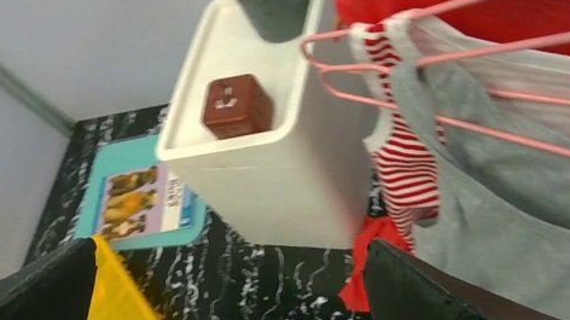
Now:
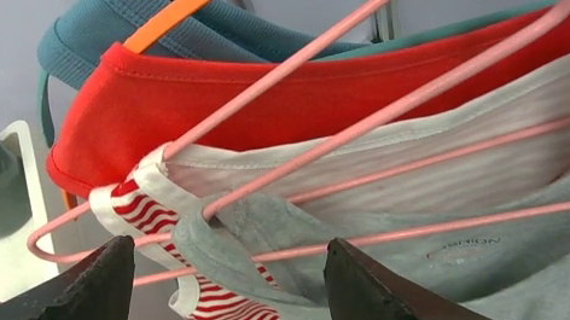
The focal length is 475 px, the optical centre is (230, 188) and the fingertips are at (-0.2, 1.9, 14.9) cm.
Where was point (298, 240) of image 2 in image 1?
[475, 119]
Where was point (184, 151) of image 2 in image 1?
[425, 18]
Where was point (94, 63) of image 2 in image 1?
out of view
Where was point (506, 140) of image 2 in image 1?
out of view
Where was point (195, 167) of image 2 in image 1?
[428, 33]
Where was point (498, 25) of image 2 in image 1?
out of view
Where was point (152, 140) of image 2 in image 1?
[409, 3]
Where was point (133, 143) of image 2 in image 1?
[396, 1]
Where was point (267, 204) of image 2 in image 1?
[465, 80]
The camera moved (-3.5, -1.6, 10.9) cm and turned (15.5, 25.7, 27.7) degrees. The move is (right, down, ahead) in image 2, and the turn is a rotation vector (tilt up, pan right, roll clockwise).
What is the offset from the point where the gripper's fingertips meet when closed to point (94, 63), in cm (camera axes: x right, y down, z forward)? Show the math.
Same point in image 1: out of view, so can't triangulate
Depth by eye ≈ 19.9 cm
Right of the camera = (x - centre x) · depth / focal length = (94 - 230) · 19.9 / 475 = -5.7 cm
Down from the camera = (y - centre y) · depth / focal length = (63 - 188) · 19.9 / 475 = -5.2 cm
Offset = (right, down, depth) - fingertips = (-5.7, -5.2, 19.9) - (-0.2, 1.9, 14.9) = (-5.5, -7.1, 5.0) cm
Between the fingers? no
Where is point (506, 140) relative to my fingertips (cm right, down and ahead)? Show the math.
Same point in image 1: out of view, so can't triangulate
Depth by eye ≈ 22.1 cm
Right of the camera ≈ 13.0 cm
Down from the camera ≈ -2.3 cm
Offset = (right, down, depth) - fingertips = (13.0, -2.3, 22.1) - (-0.2, 1.9, 14.9) = (13.2, -4.2, 7.2) cm
Between the fingers? no
